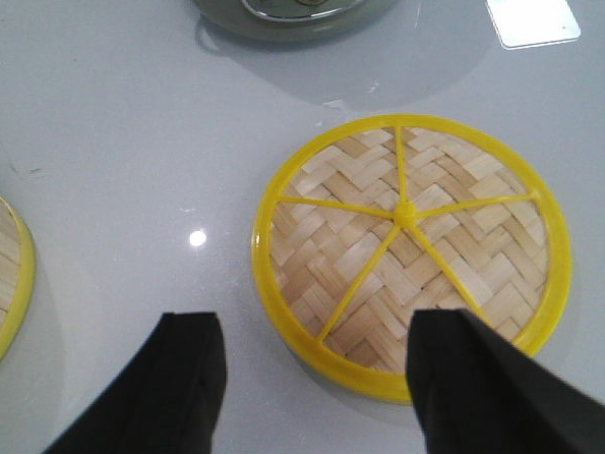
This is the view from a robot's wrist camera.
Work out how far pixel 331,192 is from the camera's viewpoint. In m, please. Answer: about 0.36 m
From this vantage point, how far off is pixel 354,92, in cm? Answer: about 45 cm
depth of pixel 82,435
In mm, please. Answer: about 74 mm
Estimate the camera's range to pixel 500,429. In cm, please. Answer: about 8 cm
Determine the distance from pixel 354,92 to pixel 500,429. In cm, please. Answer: about 41 cm
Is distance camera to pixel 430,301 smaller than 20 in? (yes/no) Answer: yes
